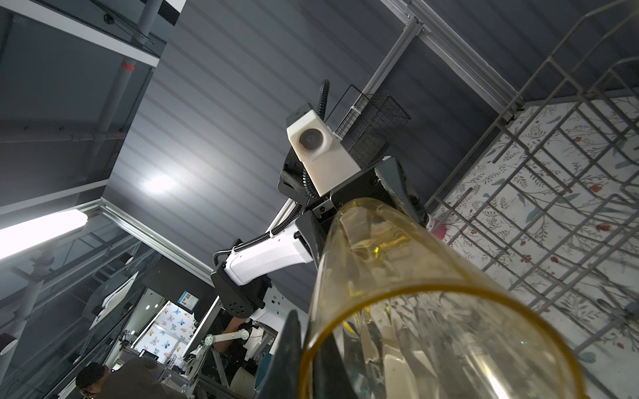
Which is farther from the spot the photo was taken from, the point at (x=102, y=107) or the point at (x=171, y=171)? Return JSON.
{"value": "point at (x=102, y=107)"}

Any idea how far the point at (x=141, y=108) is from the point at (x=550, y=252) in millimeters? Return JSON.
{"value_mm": 1032}

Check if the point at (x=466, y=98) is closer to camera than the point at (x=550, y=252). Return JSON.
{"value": false}

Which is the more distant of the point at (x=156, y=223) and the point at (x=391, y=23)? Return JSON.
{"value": "point at (x=156, y=223)"}

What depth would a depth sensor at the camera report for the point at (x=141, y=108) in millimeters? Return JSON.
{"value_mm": 699}

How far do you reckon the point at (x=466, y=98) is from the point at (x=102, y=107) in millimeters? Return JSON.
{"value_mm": 2973}

